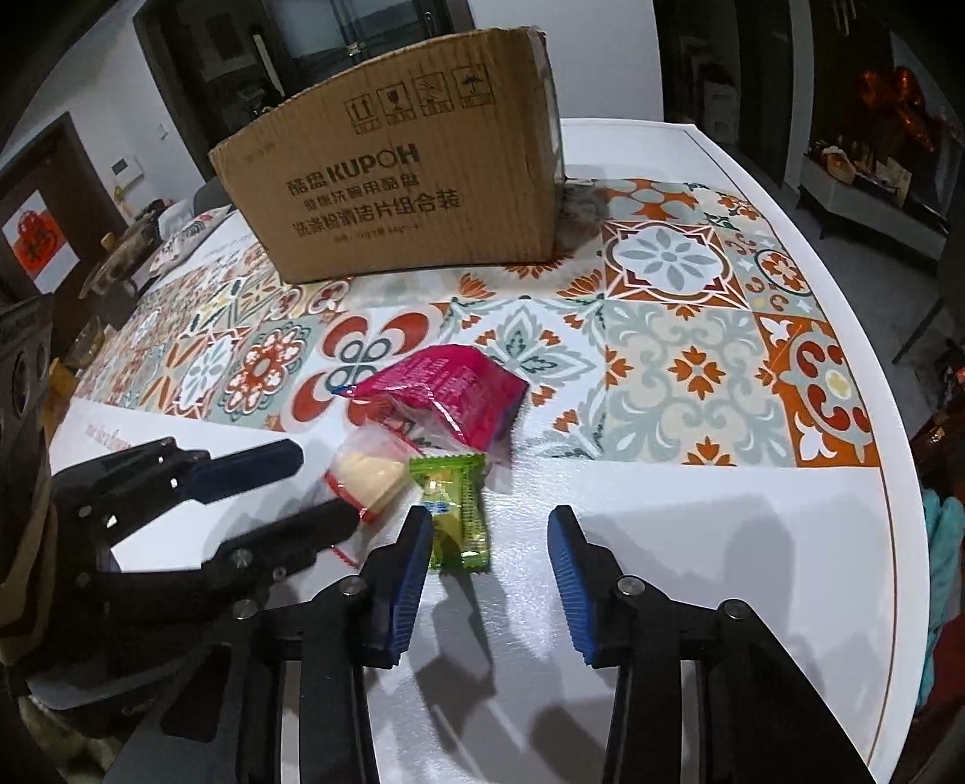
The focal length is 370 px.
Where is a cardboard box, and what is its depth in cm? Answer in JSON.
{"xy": [423, 156], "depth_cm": 16.7}
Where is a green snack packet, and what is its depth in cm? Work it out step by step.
Location: (450, 480)
Opposite edges: (447, 456), (453, 569)
Apparent span = √((453 - 447)² + (569 - 456)²) = 113 px
Real span ≈ 4.4 cm
Distance = focal length × real span / apparent span = 370 × 4.4 / 113 = 14.4 cm
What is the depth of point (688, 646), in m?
0.062
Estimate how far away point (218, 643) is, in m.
0.054
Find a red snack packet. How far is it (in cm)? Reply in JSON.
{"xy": [470, 395], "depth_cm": 14.3}
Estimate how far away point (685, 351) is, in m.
0.166
